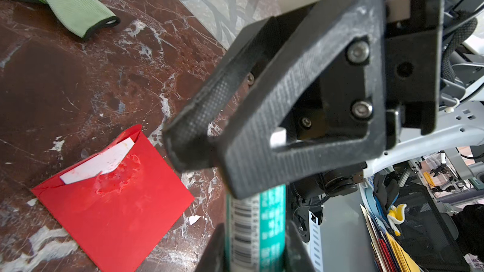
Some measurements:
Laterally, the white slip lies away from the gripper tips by 0.163 m left.
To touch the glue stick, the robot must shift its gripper 0.000 m left, 0.030 m up and 0.021 m back.
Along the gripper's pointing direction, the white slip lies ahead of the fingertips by 0.104 m.
